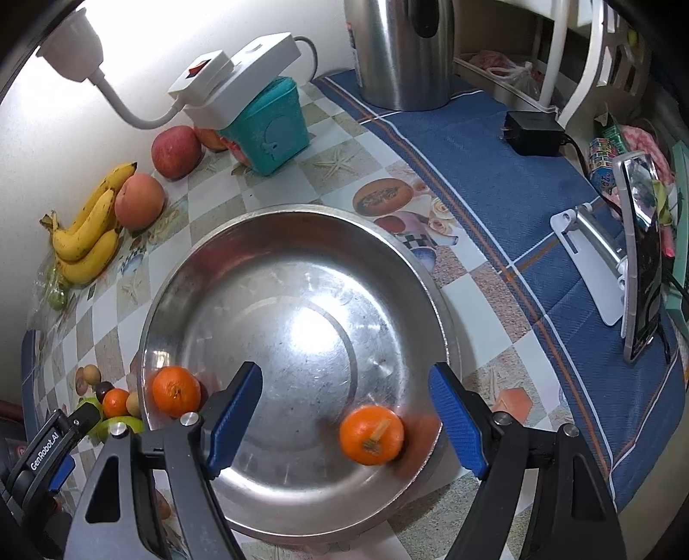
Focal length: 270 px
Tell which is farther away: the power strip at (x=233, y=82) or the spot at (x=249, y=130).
The spot at (x=249, y=130) is more distant.

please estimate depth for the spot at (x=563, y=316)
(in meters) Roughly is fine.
The camera is 0.15 m from the spot at (x=563, y=316).

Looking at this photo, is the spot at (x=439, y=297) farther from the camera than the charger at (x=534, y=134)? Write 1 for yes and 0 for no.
0

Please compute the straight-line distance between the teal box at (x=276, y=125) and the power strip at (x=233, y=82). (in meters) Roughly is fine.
~0.07 m

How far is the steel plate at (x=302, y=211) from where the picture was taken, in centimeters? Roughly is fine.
I'd estimate 18 cm.

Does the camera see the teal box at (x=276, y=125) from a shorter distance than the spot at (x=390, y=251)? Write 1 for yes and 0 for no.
0

